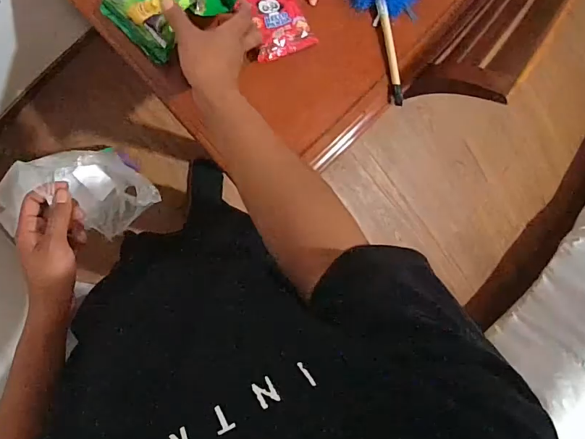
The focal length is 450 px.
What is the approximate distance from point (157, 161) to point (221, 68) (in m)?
0.899

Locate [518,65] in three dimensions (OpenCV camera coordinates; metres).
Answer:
(0.359, -0.209, 0.584)

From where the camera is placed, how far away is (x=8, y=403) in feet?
1.113

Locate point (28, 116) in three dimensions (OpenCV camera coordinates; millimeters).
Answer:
(-764, -293, 1107)

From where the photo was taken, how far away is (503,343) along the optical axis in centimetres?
133.2

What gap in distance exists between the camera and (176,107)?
552 millimetres

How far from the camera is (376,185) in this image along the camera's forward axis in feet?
4.877

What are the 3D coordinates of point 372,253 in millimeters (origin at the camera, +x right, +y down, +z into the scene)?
(72, 31, 391)

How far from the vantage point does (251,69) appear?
0.566m

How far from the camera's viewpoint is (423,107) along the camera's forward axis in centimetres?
148.9

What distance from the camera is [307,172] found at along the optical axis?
0.397m

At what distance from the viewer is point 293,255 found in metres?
0.396

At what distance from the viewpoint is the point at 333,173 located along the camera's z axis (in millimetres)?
1418
